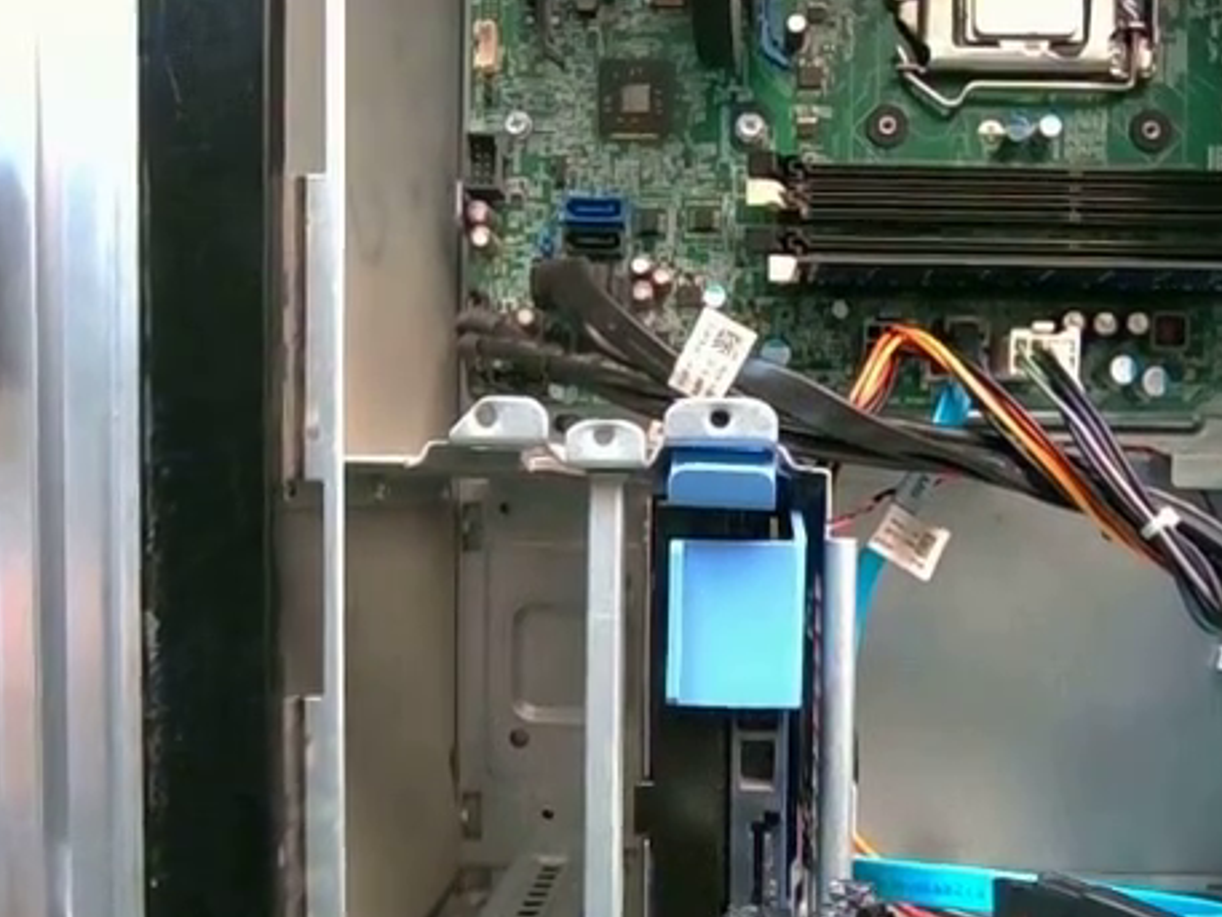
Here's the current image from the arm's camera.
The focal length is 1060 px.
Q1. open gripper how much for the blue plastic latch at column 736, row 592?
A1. Somewhere near 0.8 inches.

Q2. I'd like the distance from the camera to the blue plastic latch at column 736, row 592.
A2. Depth: 6.5 inches.

